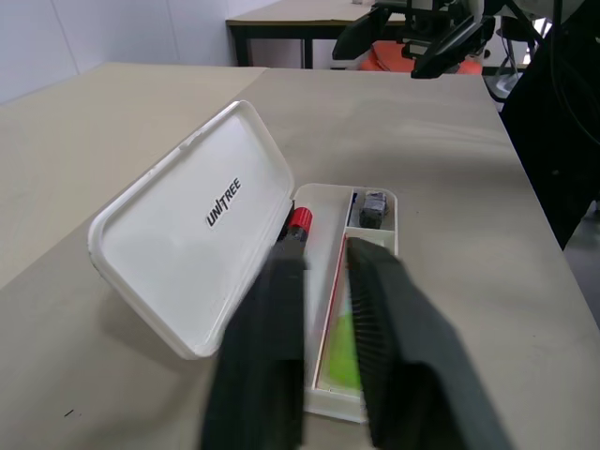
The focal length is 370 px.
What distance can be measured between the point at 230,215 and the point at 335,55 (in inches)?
7.83

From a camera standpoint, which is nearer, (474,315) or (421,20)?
(474,315)

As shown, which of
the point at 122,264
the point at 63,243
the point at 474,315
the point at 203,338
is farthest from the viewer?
the point at 63,243

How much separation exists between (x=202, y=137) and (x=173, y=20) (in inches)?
37.50

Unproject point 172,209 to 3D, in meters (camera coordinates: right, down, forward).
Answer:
(-0.064, -0.010, 0.191)

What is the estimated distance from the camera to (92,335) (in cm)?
21.5

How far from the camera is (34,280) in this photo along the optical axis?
0.258 m

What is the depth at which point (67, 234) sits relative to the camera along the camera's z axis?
0.306 metres

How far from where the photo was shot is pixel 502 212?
305mm

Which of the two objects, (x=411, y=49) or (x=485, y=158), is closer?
(x=411, y=49)

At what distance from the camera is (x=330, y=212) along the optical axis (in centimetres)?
31.2

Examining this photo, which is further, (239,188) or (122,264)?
(239,188)

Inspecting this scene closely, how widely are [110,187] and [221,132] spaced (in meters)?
0.183

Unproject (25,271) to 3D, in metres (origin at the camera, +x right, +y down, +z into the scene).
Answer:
(-0.199, 0.031, 0.268)

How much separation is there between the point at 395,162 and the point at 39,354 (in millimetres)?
335

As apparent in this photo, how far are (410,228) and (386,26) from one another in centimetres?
20.2

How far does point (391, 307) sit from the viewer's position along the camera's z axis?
69 mm

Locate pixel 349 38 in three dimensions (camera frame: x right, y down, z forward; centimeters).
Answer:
(4.6, -17.2, 33.2)

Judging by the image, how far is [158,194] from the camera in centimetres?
18.5

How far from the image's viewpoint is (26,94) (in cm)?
65.5

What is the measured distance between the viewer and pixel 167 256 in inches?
7.00

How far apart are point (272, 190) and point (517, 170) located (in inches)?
9.88

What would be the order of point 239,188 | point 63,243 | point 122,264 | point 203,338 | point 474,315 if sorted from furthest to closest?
point 63,243
point 239,188
point 474,315
point 203,338
point 122,264
